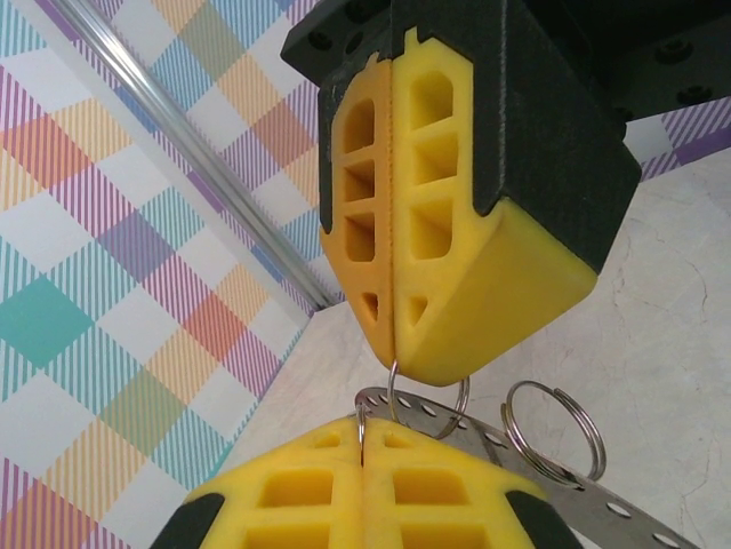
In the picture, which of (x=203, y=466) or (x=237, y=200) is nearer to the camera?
(x=203, y=466)

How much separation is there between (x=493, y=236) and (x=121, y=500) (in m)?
0.652

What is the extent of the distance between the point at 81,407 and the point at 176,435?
13.3cm

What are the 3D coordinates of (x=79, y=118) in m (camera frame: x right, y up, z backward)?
(-0.435, 0.245, -0.690)

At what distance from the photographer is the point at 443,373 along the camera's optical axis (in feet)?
0.293

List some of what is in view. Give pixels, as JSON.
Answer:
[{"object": "keyring", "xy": [391, 395]}, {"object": "perforated silver strip", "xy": [623, 510]}]

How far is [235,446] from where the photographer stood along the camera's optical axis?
2.116ft

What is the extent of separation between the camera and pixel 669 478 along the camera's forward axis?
26.9 cm

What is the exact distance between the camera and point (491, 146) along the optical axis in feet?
0.228

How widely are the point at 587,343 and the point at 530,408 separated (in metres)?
0.080

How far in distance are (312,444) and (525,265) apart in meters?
0.048

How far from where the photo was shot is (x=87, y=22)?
2.379 ft

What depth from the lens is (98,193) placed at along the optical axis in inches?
26.54

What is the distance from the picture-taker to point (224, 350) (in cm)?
74.6

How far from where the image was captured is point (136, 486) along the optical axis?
576 mm

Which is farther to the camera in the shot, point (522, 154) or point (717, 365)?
point (717, 365)

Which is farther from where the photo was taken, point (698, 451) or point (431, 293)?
point (698, 451)

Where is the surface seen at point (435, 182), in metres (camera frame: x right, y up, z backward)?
(0.014, 0.017, -0.080)
